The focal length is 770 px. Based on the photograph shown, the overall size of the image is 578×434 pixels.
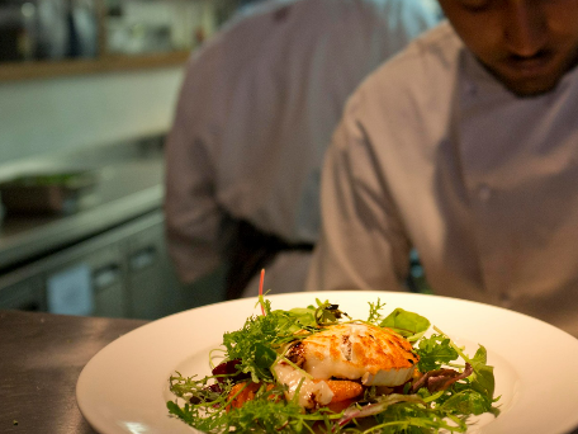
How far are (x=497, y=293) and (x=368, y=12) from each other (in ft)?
4.32

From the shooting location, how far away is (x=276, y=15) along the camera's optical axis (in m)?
2.59

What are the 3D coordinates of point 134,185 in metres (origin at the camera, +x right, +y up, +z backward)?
(-0.71, 0.14, -3.64)

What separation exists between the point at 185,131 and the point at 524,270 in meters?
1.53

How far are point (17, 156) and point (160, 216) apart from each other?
0.75 m

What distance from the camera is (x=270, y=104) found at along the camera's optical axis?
2.62 meters

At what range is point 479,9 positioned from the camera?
1207 millimetres

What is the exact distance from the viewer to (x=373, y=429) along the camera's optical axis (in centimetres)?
59

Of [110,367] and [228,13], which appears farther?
[228,13]

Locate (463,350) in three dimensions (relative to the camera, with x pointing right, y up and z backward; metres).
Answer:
(0.16, -0.13, -0.72)

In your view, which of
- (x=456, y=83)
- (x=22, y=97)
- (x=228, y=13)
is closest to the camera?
(x=456, y=83)

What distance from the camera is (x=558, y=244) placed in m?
1.44

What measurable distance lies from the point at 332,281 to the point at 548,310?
44 cm

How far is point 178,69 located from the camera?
5003 mm

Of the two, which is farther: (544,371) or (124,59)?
(124,59)

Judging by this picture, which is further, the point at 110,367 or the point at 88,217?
the point at 88,217

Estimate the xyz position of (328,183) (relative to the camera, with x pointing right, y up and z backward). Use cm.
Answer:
(9, 7, -166)

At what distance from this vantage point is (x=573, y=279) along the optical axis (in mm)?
1444

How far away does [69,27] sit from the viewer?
11.0 feet

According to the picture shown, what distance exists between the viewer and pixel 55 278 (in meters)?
2.79

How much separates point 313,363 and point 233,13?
477 cm

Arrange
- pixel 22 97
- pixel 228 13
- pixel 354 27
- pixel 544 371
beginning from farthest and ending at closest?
pixel 228 13
pixel 22 97
pixel 354 27
pixel 544 371

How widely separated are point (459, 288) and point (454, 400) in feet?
3.14
